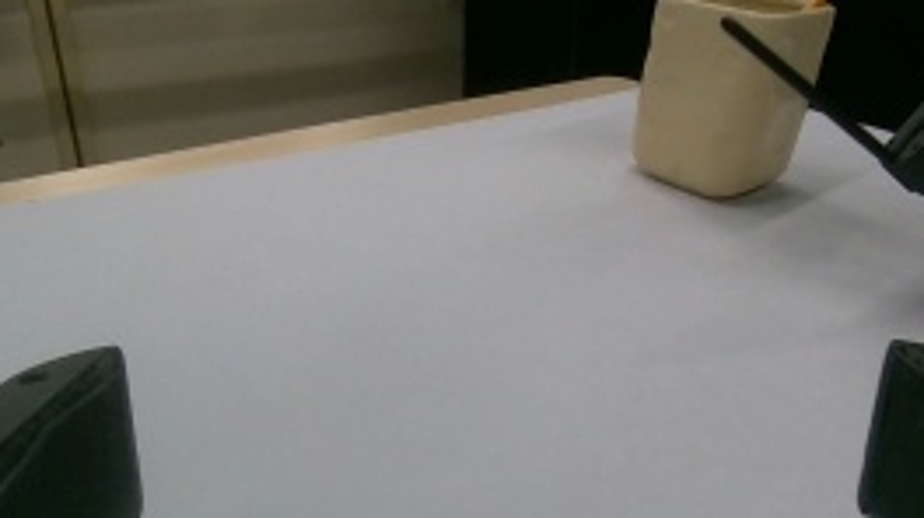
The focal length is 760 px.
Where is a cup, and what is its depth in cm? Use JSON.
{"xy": [719, 113], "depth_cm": 44.1}
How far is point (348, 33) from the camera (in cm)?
172.6
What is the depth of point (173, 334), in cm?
32.0
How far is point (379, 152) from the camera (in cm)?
52.2
